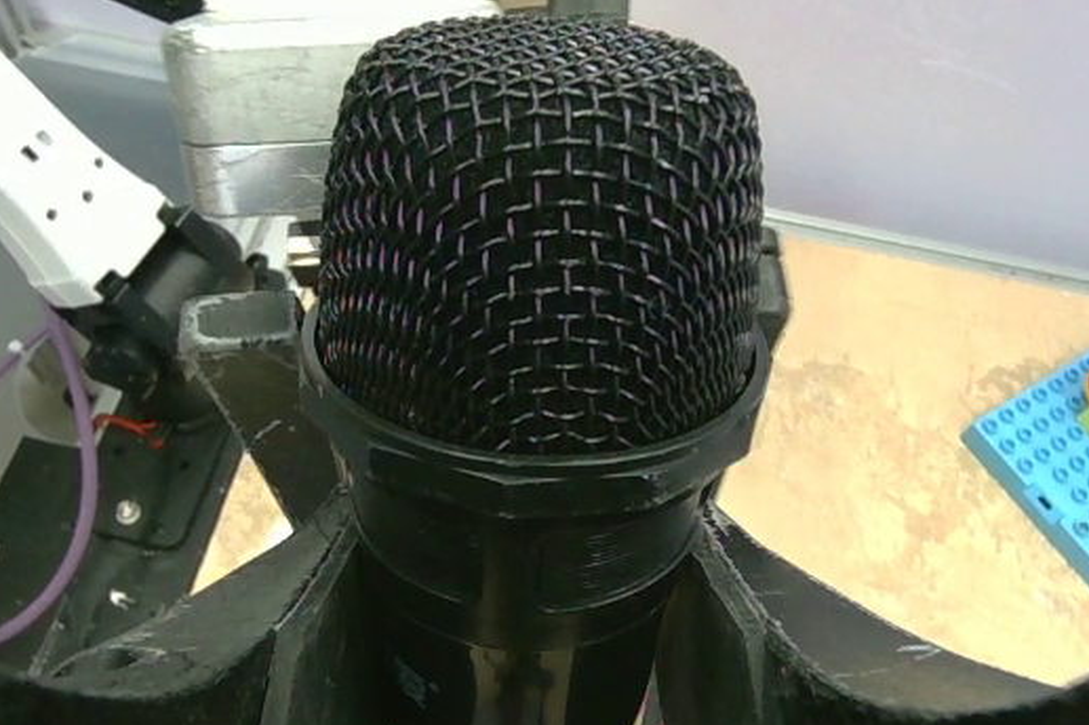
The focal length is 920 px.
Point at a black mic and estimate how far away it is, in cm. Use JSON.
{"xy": [538, 355], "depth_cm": 7.7}
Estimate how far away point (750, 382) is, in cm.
8.9
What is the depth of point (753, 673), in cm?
7.7
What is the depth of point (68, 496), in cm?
53.0
